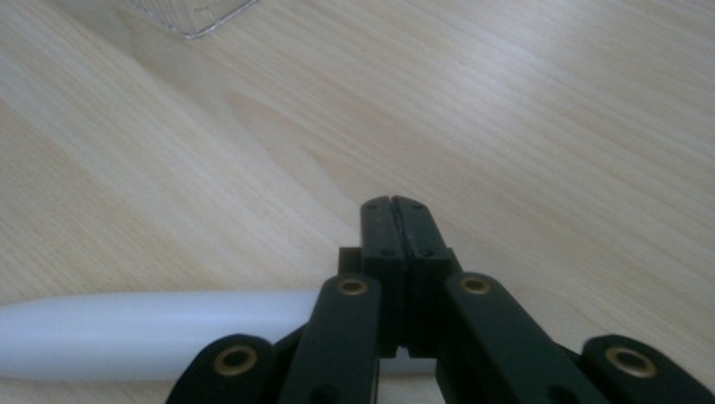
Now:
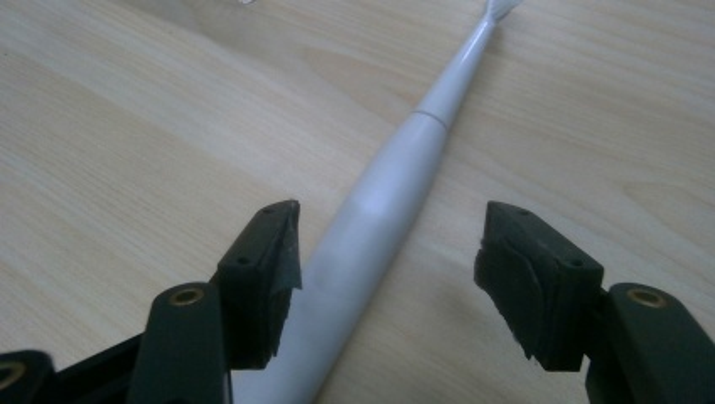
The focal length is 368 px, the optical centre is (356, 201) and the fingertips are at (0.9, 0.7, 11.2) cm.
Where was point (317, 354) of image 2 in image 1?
out of view
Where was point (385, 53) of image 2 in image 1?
[312, 114]
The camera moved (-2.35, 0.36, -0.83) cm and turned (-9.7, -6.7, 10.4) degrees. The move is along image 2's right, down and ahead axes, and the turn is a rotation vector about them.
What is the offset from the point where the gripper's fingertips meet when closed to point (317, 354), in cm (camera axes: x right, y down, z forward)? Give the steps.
Match in image 1: out of view, so can't triangulate
Depth by eye ≈ 12.2 cm
Right of the camera = (x - centre x) · depth / focal length = (317 - 356) · 12.2 / 368 = -1.3 cm
Down from the camera = (y - centre y) · depth / focal length = (354 - 201) · 12.2 / 368 = 5.1 cm
From the fingertips = (right, down, depth) - fingertips = (-1.3, 5.1, 12.2) - (0.9, 0.7, 11.2) = (-2.2, 4.4, 1.0) cm
Would the fingertips close on that exact spot? no
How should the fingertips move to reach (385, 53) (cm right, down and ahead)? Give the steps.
Match in image 1: (312, 114)
Lens distortion: small
Corrected for the turn = (312, 114) rotated by (9.7, 6.7, -10.4) degrees = (332, 52)
Shift in x = 332 - 385 = -53 px
Pixels from centre = 332 - 356 = -24 px
Depth = (focal length · move right - pixels from centre · move ahead) / shift = (368 · (-2.35) - (-24) · (-0.83)) / (-53) = (-864.8 - 19.92) / (-53) = -884.72 / (-53) = 16.7 cm
Right of the camera = (x - centre x) · depth / focal length = (385 - 356) · 16.7 / 368 = 1.3 cm
Down from the camera = (y - centre y) · depth / focal length = (53 - 201) · 16.7 / 368 = -6.7 cm
From the fingertips = (right, down, depth) - fingertips = (1.3, -6.7, 16.7) - (0.9, 0.7, 11.2) = (0.4, -7.4, 5.5) cm
Would the fingertips close on that exact spot? no
